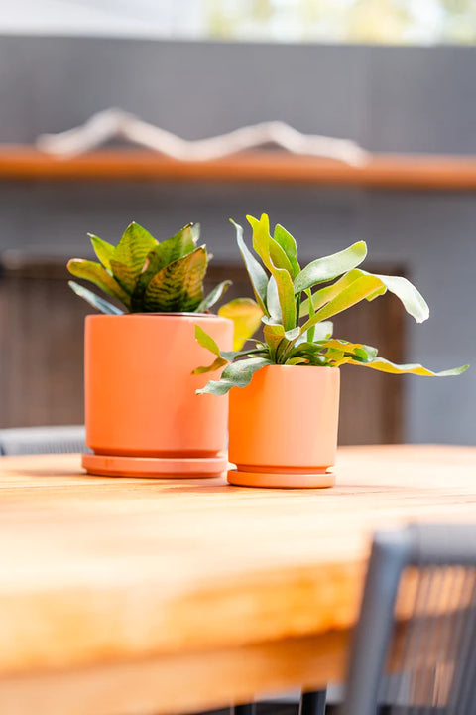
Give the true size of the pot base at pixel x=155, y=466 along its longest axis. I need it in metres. 0.16 m
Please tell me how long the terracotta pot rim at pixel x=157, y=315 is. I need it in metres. 0.16 m
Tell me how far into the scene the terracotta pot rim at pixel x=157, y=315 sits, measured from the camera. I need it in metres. 1.61 m
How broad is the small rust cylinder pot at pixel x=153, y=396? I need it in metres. 0.16 m
